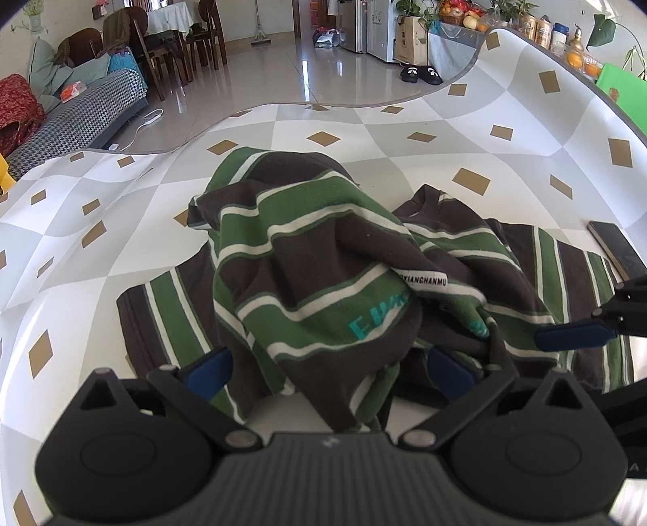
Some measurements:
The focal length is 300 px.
1. Depth-wise, the spot at 449,388 or the spot at 204,125: which comes first? Format: JSON
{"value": "spot at 449,388"}
2. Estimate the camera's range to the spot located at 364,132. Use inches. Format: JSON
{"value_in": 20.0}
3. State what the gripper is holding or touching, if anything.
The blue-padded gripper tips are at the crumpled striped garment and appear to be touching it.
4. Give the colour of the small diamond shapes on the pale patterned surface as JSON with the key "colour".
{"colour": "brown"}
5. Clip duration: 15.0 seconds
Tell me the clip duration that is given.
The given clip duration is 15.0 seconds.
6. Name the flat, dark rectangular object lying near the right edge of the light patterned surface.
It looks like a smartphone.
